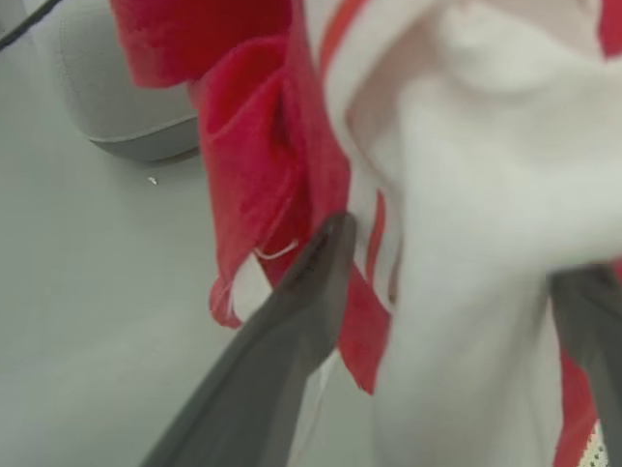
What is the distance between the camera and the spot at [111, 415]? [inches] 20.4 in
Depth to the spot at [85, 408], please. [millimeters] 527 mm
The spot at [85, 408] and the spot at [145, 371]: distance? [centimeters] 6.1 cm
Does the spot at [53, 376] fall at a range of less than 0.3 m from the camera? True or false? false
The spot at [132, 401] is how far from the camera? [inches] 20.7 in
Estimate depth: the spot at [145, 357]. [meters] 0.564 m
